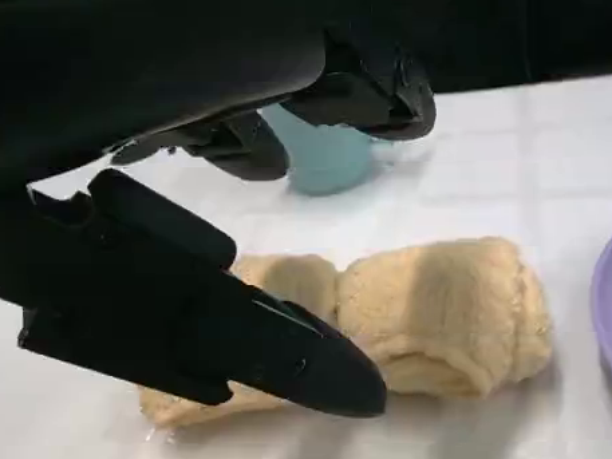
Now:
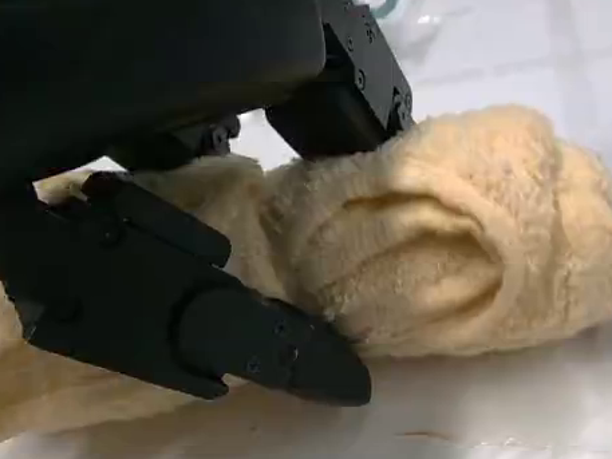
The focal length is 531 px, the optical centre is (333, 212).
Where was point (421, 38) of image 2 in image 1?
[419, 156]
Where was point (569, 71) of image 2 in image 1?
[529, 208]
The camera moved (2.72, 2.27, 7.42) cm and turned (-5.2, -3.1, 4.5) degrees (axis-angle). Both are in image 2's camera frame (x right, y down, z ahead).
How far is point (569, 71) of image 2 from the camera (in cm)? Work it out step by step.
Same point in image 1: (529, 208)
Lens distortion: small
Without the rotation = (529, 208) rotated by (5.2, 3.1, -4.5) degrees = (561, 142)
Parallax in y = 142 - 71 = 71 px
Pixels from centre = 142 - 212 = -70 px
Depth = (focal length * move down - pixels from centre * move ahead) / parallax = (531 * 2.27 - (-70) * 7.42) / 71 = (1205.37 - (-519.4)) / 71 = 1724.77 / 71 = 24.3 cm
